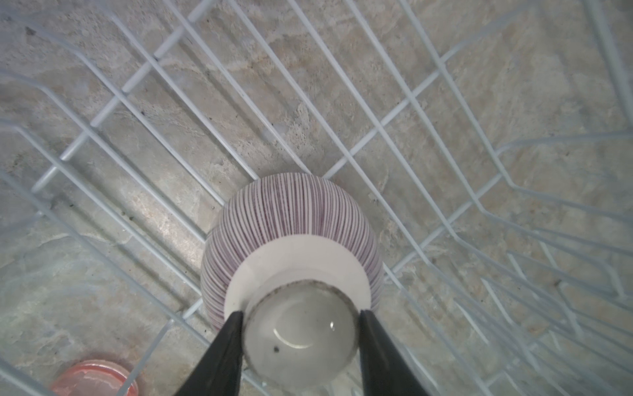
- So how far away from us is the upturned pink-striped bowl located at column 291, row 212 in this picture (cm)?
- 10.6 cm
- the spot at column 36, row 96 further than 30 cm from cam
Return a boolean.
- false
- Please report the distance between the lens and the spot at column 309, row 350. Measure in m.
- 0.090 m
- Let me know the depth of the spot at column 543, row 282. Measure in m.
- 0.207 m
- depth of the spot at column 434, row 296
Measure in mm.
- 197 mm
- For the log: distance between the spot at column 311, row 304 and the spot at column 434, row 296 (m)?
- 0.165 m
